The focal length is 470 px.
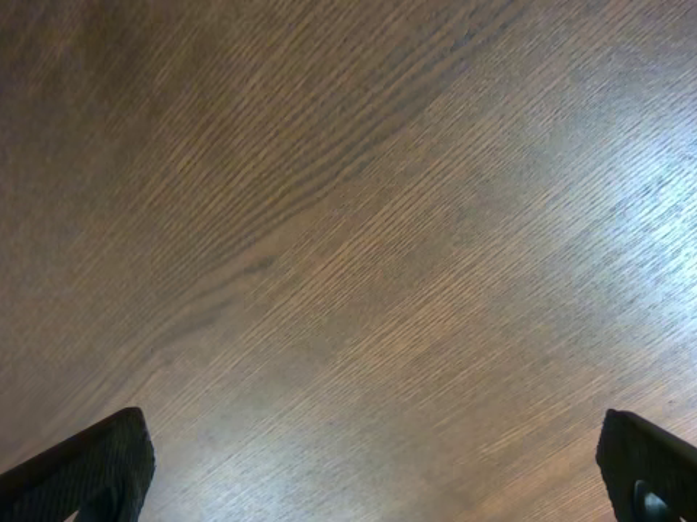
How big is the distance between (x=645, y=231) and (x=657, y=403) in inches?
4.55

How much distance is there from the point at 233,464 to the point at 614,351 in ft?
0.83

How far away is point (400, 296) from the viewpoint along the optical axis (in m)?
0.26

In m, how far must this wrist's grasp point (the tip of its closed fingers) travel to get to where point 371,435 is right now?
0.22

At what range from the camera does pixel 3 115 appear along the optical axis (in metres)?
0.24

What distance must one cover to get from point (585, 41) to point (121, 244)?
0.820 ft

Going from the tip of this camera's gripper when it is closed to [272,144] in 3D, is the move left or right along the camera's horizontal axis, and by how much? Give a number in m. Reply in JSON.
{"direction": "left", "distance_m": 0.042}

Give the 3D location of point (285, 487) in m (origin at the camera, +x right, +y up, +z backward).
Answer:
(-0.043, -0.156, -0.326)

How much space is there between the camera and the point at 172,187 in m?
0.24

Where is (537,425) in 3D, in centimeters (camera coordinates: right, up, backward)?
(11.9, -10.3, -28.6)

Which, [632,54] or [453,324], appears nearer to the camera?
[632,54]

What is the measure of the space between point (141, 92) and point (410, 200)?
0.451 feet

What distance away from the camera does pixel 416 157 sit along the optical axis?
22.6cm

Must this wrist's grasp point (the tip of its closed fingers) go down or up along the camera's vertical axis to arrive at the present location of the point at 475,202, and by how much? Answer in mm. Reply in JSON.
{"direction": "up", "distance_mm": 64}

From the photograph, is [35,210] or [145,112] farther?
[35,210]

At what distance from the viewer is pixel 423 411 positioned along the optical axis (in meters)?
0.29

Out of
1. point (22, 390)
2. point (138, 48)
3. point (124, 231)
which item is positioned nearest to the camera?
point (138, 48)

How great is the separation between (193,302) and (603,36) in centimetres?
24.3

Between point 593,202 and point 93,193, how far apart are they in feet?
0.83

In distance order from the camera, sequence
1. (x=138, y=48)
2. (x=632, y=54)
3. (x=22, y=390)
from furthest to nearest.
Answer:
1. (x=22, y=390)
2. (x=138, y=48)
3. (x=632, y=54)

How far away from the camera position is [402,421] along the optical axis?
293mm

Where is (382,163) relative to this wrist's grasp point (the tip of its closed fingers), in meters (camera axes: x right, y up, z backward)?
(0.011, 0.082, -0.134)

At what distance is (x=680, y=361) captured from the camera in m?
0.26

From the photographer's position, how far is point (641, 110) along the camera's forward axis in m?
0.21

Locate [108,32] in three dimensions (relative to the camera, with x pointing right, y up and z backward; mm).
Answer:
(-108, 103, -218)

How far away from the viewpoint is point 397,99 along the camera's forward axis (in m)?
0.22
